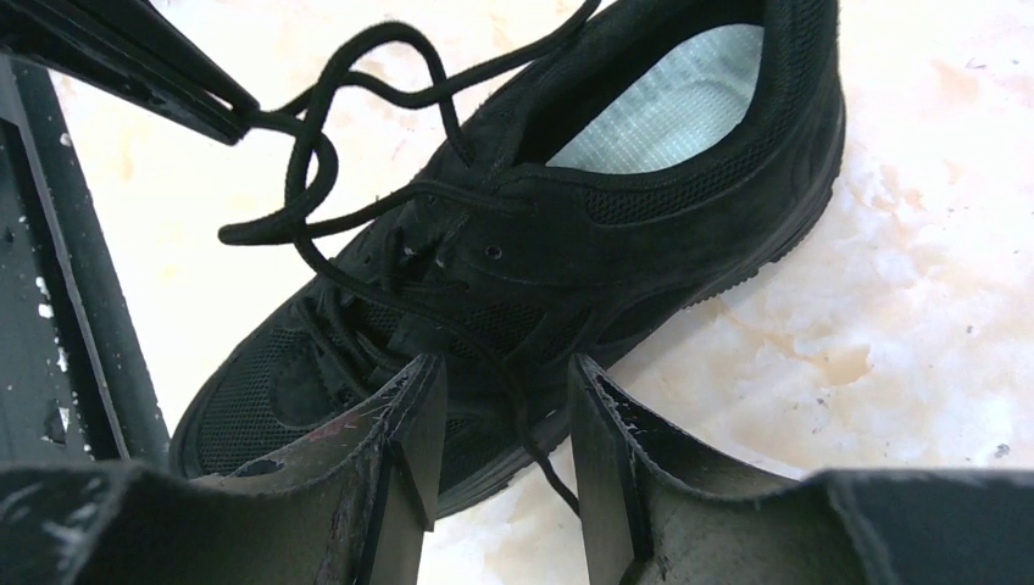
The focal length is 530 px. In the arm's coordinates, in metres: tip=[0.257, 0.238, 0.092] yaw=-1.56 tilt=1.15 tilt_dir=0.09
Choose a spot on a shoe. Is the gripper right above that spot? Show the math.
Shoe: pixel (629, 179)
Where the gripper would land: (509, 373)
Offset right in the picture ≈ 0.036 m
Offset up in the picture ≈ 0.045 m
Picture right, in the arm's axes = (cos(yaw), sin(yaw)) = (cos(-1.56), sin(-1.56)) = (0.011, -1.000)
Picture up, in the arm's axes = (-sin(yaw), cos(yaw)) = (1.000, 0.011)
Move = offset right * picture right + offset up * picture up = 0.036 * (0.011, -1.000) + 0.045 * (1.000, 0.011) = (0.045, -0.036) m
New position = tip + move = (0.257, 0.238) + (0.045, -0.036) = (0.302, 0.202) m
Distance to move = sqrt(0.045^2 + (-0.036)^2) = 0.058 m
Lined up (within 0.02 m)? 0.058 >= 0.02, so no
